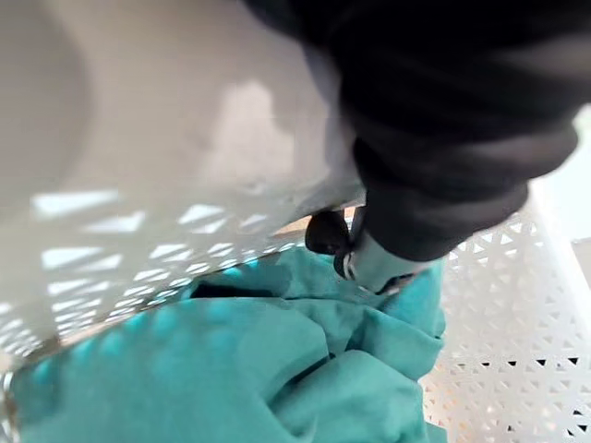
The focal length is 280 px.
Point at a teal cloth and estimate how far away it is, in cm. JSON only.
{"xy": [352, 388], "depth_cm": 12.5}
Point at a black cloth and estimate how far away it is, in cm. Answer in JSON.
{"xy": [464, 92], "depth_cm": 4.3}
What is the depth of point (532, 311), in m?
0.15
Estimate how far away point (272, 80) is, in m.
0.05
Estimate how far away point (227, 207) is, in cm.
6.8
